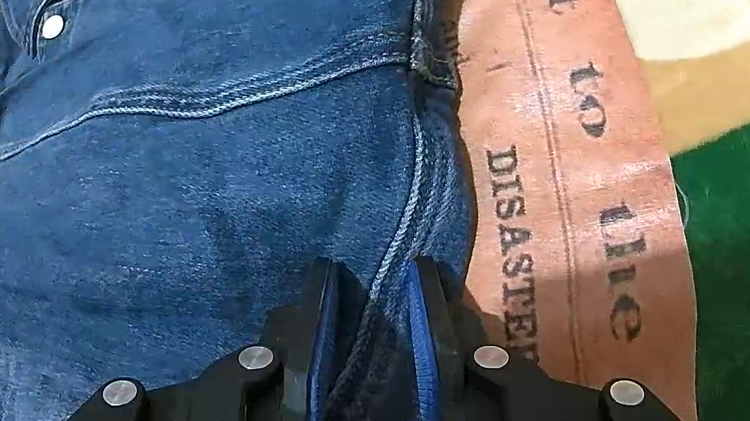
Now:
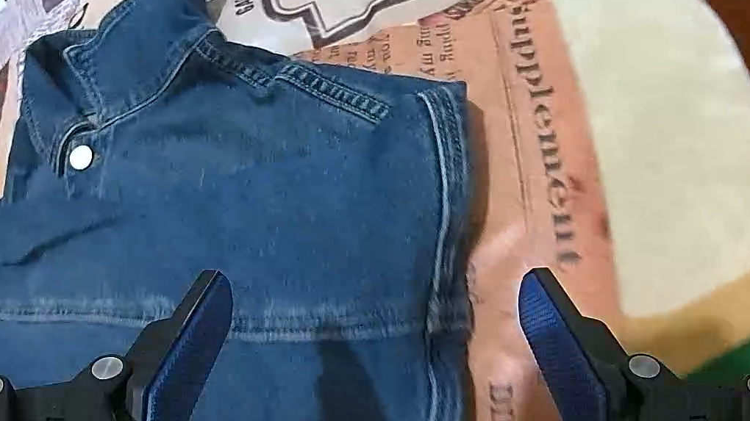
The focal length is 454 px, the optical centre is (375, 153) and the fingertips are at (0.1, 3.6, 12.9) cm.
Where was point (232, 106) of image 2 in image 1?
out of view
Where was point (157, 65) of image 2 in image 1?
out of view
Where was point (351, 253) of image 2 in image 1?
[317, 6]
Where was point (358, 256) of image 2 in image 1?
[329, 11]
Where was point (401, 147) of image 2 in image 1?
out of view
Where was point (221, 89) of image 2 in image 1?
out of view
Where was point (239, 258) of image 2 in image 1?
[201, 47]
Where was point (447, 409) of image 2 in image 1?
[439, 169]
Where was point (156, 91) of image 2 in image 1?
out of view
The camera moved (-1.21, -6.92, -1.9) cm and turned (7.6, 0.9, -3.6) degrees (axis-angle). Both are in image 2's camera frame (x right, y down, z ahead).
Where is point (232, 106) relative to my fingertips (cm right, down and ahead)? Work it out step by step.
In image 1: out of view, so can't triangulate
Depth ≈ 24.4 cm
Right of the camera ≈ -8.0 cm
Down from the camera ≈ -2.6 cm
From the fingertips = (right, down, depth) - fingertips = (-8.0, -2.6, 24.4) - (0.1, 3.6, 12.9) = (-8.1, -6.2, 11.5) cm
Would closing now pinch that exact spot? no
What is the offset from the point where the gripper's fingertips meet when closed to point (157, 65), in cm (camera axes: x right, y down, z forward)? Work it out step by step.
In image 1: out of view, so can't triangulate
Depth ≈ 25.8 cm
Right of the camera ≈ -13.7 cm
Down from the camera ≈ -5.5 cm
From the fingertips = (right, down, depth) - fingertips = (-13.7, -5.5, 25.8) - (0.1, 3.6, 12.9) = (-13.8, -9.1, 12.9) cm
Would closing now pinch that exact spot? no
